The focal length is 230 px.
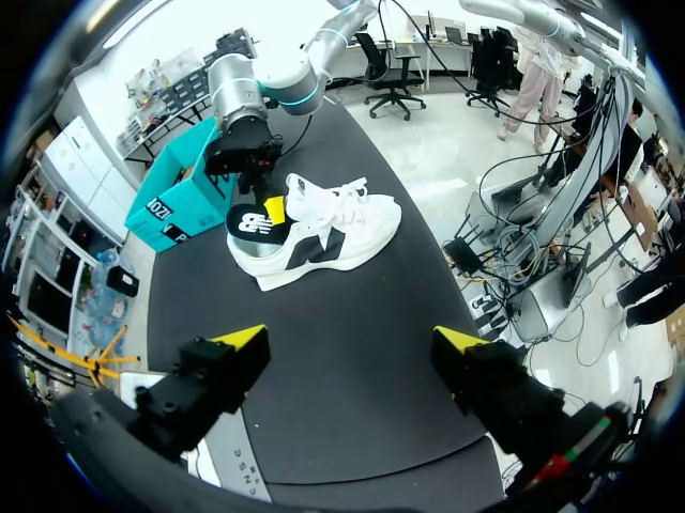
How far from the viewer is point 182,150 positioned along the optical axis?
616 mm

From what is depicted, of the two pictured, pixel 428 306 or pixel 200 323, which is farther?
pixel 200 323

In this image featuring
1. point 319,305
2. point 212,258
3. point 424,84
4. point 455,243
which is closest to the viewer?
point 319,305

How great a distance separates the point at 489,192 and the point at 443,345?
1.104m

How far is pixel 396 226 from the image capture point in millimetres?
372

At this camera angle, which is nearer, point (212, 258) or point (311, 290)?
point (311, 290)

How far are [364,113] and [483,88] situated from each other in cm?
156.7

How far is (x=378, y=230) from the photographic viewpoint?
35.9cm

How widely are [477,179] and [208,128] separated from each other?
1.689 metres

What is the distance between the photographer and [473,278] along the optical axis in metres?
0.956

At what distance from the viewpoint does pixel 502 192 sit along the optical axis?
33.41 inches

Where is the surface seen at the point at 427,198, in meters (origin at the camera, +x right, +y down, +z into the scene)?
(0.534, -0.352, 1.393)

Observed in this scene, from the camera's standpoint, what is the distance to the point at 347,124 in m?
0.631

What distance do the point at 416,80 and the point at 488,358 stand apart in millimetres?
2346

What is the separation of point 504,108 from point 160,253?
3490 mm

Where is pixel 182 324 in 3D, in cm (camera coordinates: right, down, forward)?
(-35.6, 15.8, 37.6)

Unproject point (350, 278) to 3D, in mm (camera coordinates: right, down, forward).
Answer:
(7, 45, 376)

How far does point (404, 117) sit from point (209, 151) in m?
2.250

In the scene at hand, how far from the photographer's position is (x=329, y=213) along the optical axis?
12.58 inches

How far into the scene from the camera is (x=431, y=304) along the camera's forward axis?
0.331m

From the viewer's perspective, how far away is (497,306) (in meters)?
0.850

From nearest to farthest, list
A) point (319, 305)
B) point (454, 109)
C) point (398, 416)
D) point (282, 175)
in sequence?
point (398, 416) < point (319, 305) < point (282, 175) < point (454, 109)

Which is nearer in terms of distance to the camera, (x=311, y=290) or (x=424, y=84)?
(x=311, y=290)
